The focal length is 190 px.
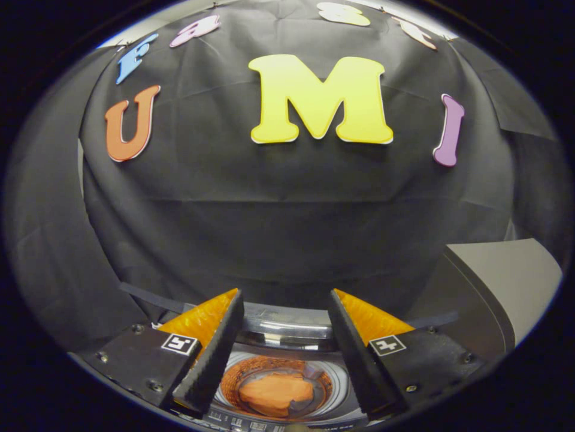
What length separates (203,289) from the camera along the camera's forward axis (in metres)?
0.687

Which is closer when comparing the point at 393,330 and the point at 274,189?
the point at 393,330

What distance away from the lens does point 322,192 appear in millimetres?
506

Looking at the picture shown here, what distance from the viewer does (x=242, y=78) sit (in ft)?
1.259

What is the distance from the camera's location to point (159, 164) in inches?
19.32

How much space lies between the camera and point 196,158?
0.482 metres

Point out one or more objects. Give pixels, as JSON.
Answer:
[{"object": "small top-loading washing machine", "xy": [342, 384]}, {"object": "orange garment", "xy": [275, 393]}]

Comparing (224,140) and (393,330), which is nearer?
(393,330)

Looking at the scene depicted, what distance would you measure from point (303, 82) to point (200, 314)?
21.83 inches

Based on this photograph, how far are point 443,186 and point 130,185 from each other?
108.7 cm

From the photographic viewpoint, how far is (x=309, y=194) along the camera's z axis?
0.509 metres

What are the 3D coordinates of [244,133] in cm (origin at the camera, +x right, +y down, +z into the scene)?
(-11.2, -24.6, 45.2)

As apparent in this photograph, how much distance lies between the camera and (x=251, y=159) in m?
0.480

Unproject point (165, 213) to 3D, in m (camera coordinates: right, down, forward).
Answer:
(-0.412, -0.009, 0.558)

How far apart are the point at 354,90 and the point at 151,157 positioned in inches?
25.33

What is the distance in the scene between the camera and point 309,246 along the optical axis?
1.879 feet

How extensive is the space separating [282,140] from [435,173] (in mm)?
476

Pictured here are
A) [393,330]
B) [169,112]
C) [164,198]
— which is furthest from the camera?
[164,198]
